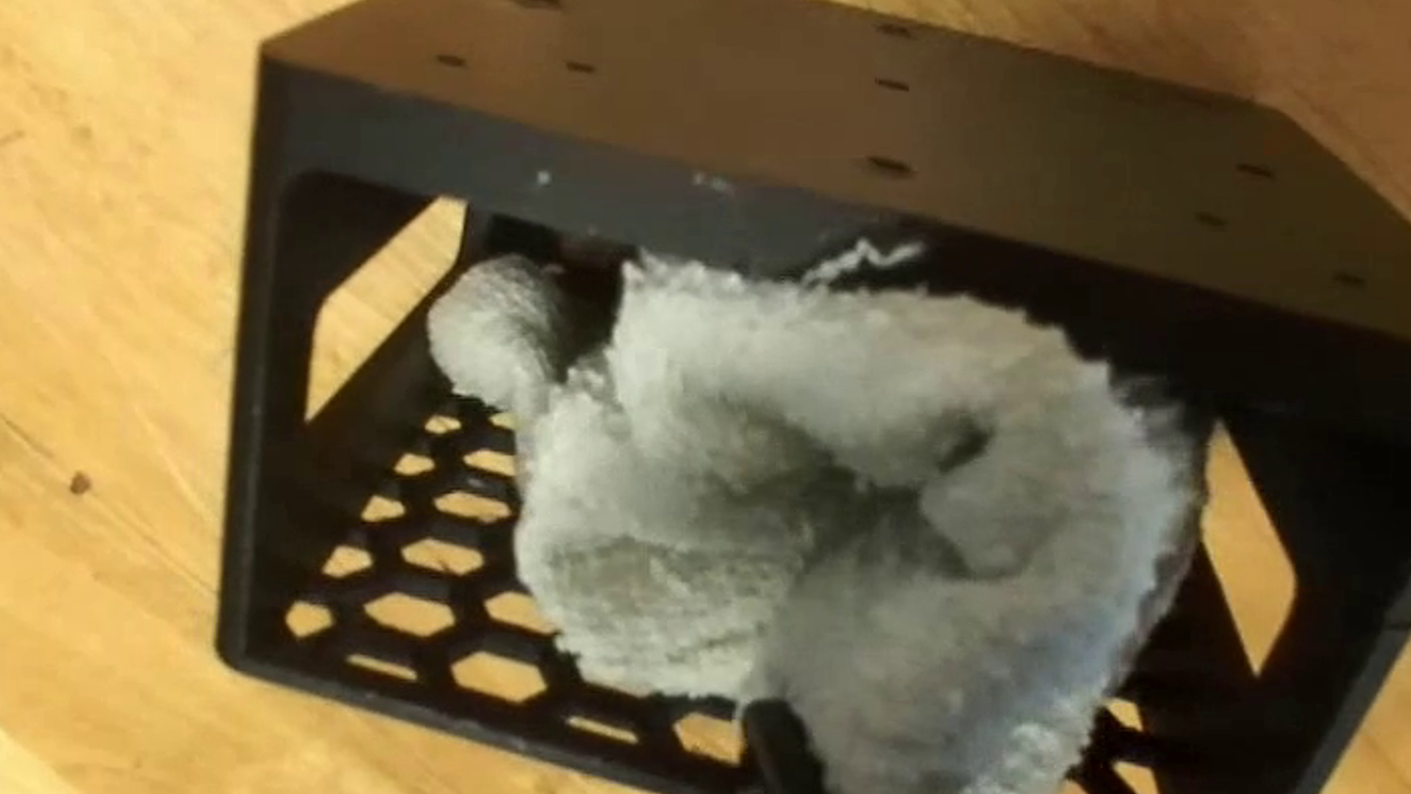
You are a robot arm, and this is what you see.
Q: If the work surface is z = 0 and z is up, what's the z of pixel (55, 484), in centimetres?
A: Its height is 0.0 centimeters.
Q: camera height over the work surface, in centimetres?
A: It's 28.4 centimeters up.
